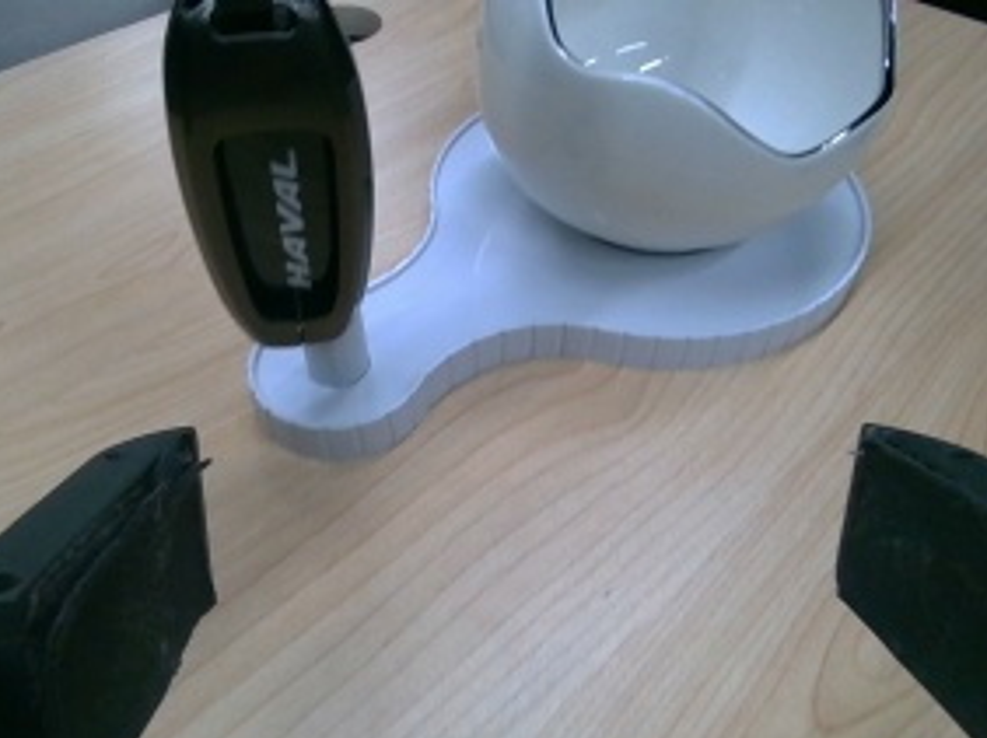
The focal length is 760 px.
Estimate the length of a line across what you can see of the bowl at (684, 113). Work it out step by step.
Physical size ≈ 11.5 cm
Edge pixels: (488, 125), (876, 125)
Size in pixels = 876 - 488 = 388 px
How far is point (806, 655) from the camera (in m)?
0.195
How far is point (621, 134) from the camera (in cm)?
21.1
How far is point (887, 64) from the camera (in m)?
0.237
